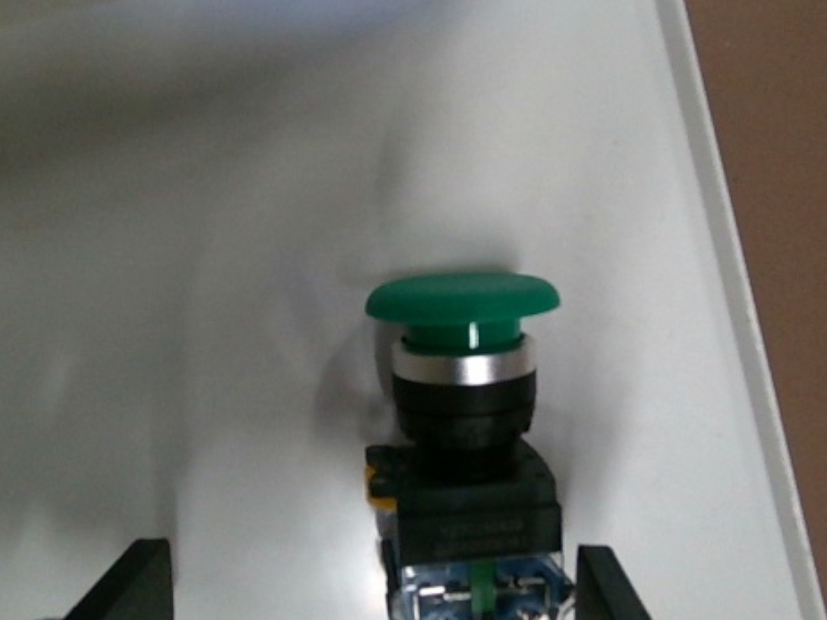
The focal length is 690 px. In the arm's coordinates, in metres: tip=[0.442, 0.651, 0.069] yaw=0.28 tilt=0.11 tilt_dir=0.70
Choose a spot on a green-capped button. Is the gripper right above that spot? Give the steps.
Green-capped button: pixel (470, 311)
Going straight down, the gripper lands at: (380, 561)
Error right in the picture ≈ 0.018 m
Error up in the picture ≈ 0.062 m
Picture right, in the arm's axes = (cos(yaw), sin(yaw)) = (cos(0.28), sin(0.28)) = (0.961, 0.276)
Picture up, in the arm's axes = (-sin(yaw), cos(yaw)) = (-0.276, 0.961)
Move = error right * picture right + error up * picture up = 0.018 * (0.961, 0.276) + 0.062 * (-0.276, 0.961) = (0.000, 0.065) m
Target = tip + move = (0.442, 0.651) + (0.000, 0.065) = (0.442, 0.716) m
Length of the move = sqrt(0.000^2 + 0.065^2) = 0.065 m
Lined up (within 0.02 m)? 0.065 >= 0.02, so no
